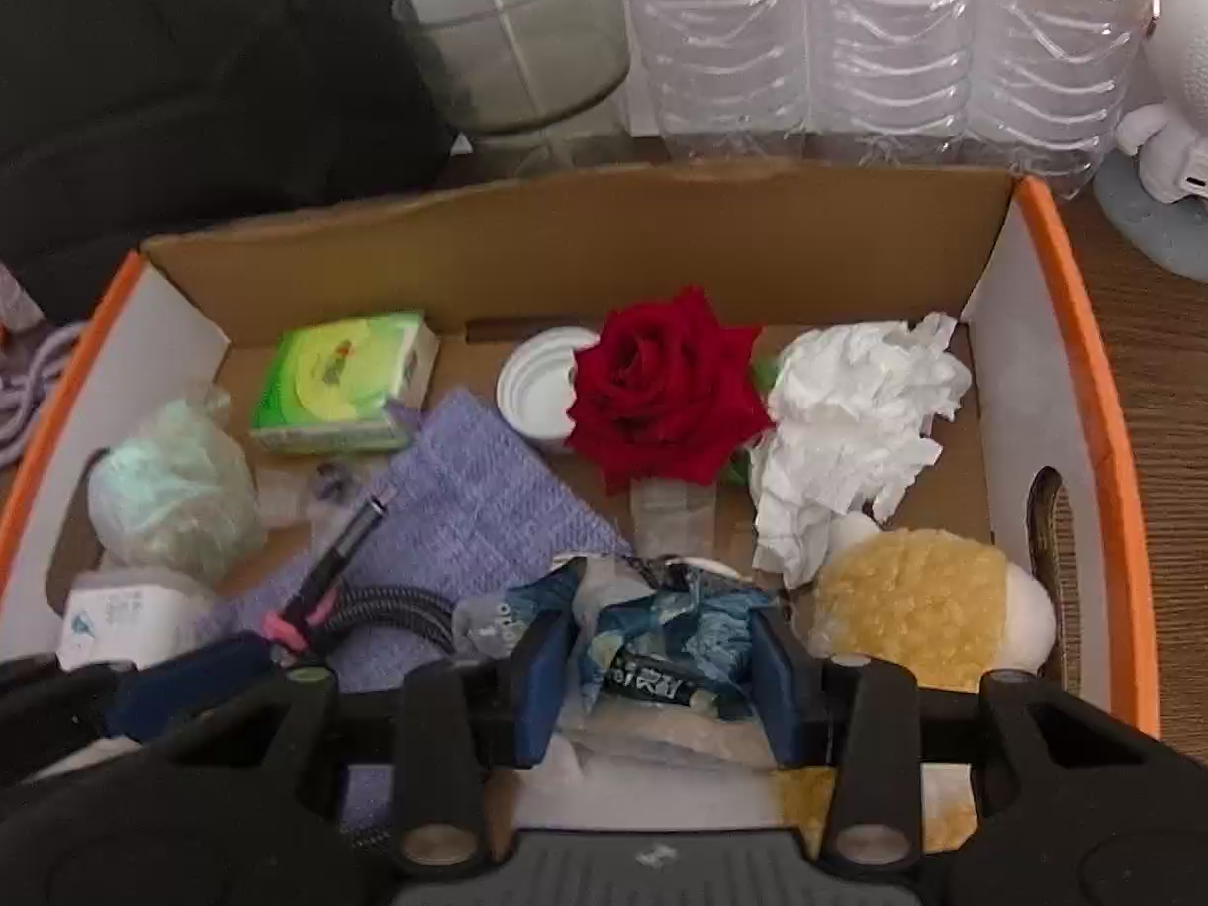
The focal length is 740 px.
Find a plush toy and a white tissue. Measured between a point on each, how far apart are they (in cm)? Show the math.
Plush toy: pixel (929, 600), depth ≈ 14.6 cm
White tissue: pixel (857, 396), depth ≈ 19.2 cm
Gap in the image plane ≈ 4.7 cm
Depth gap = 19.2 - 14.6 = 4.6 cm
Straight-line distance = sqrt(gap in the image plane^2 + depth gap^2) = sqrt(4.7^2 + 4.6^2) = 6.6 cm
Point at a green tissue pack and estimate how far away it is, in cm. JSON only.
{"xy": [346, 387], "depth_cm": 24.1}
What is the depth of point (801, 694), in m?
0.097
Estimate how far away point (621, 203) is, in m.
0.200
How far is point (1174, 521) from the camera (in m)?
0.193
